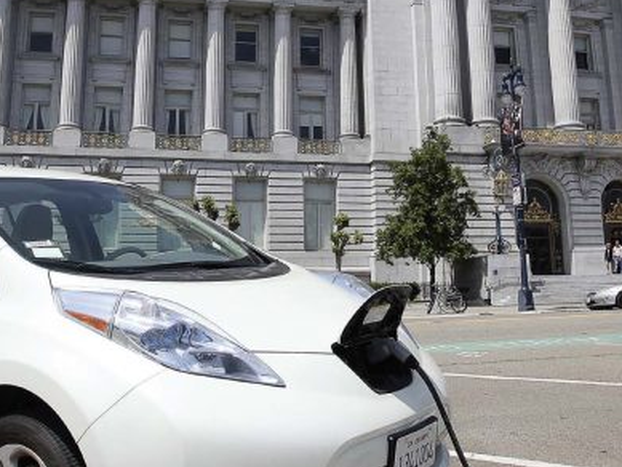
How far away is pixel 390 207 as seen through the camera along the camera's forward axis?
32686 millimetres

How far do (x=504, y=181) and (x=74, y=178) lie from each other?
26571 mm

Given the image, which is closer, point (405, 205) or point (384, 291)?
point (384, 291)

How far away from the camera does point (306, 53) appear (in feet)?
119

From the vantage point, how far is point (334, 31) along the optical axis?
36.2 m

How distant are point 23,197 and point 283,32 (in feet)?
108

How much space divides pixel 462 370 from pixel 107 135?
1076 inches

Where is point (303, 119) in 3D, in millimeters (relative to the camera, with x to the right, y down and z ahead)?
(-355, -5793, 35691)

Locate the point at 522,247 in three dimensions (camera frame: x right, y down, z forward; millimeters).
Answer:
(7371, 411, 24888)

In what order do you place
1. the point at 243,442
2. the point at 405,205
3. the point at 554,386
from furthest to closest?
the point at 405,205 > the point at 554,386 > the point at 243,442

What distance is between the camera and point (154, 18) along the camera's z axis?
34432 mm

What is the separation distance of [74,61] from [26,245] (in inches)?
1290

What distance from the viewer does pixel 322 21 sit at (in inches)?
1431

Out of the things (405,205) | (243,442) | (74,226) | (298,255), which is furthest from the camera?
(298,255)

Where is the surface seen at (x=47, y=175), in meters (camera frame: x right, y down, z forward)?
(-1.45, -0.34, 4.05)

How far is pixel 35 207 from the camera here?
3.65 m

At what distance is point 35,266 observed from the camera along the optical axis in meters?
3.04

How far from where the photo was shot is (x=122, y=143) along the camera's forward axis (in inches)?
1307

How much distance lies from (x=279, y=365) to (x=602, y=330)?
509 inches

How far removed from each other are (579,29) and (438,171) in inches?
586

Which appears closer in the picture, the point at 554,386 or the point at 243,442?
the point at 243,442

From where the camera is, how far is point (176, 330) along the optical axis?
2.73 metres

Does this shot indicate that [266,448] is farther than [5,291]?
No
